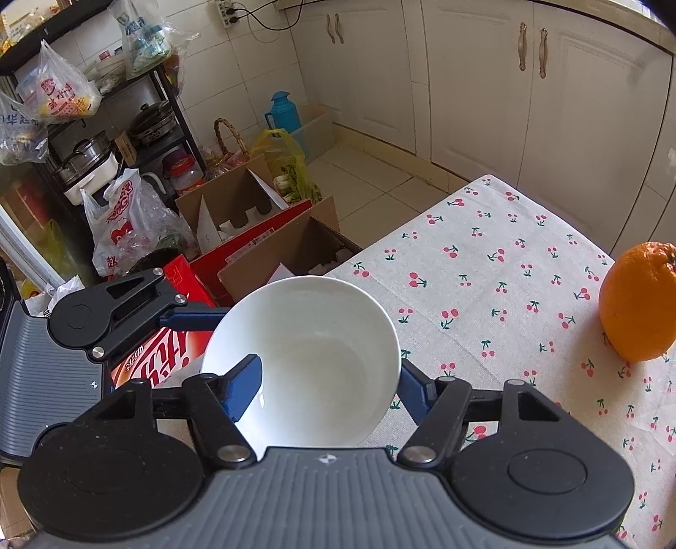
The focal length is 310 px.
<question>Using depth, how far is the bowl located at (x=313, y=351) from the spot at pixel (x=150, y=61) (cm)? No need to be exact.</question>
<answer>107</answer>
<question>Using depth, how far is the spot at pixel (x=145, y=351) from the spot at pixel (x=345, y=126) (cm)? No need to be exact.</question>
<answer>141</answer>
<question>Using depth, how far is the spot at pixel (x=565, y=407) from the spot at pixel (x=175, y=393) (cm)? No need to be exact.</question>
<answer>23</answer>
